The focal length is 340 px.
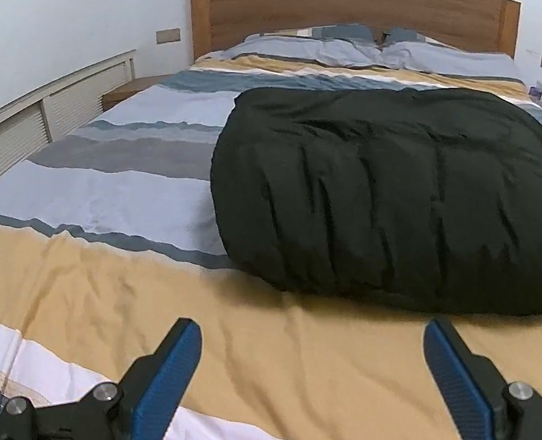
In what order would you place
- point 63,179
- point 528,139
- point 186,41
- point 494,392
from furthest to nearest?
1. point 186,41
2. point 63,179
3. point 528,139
4. point 494,392

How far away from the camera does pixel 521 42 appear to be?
1.42 meters

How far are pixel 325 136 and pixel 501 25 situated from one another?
1.87 m

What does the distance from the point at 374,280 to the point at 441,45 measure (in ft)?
5.38

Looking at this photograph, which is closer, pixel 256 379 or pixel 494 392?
pixel 494 392

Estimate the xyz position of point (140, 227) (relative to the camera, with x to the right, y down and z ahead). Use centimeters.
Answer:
(-17.3, 0.9, 43.2)

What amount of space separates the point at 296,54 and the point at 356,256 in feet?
4.68

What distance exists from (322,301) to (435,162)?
0.17 m

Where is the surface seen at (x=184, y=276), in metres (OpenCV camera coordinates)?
(-0.093, 0.059, 0.357)

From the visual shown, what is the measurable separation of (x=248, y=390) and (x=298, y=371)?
4.5cm

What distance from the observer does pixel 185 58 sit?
1949mm

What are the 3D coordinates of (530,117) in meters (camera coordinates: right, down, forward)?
(0.376, -0.156, 0.384)

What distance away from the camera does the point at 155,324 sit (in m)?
0.30

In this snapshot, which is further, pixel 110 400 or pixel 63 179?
pixel 63 179

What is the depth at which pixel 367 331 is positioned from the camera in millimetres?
300

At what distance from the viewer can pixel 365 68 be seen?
1.37m

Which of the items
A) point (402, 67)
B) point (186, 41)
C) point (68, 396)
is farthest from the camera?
point (186, 41)

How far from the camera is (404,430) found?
217mm

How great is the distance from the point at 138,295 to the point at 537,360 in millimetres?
413

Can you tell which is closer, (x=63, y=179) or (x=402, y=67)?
(x=63, y=179)

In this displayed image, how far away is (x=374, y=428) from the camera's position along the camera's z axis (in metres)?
0.22

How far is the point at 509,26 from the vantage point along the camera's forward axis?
1.36 metres

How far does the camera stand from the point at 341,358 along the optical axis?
27.8 centimetres
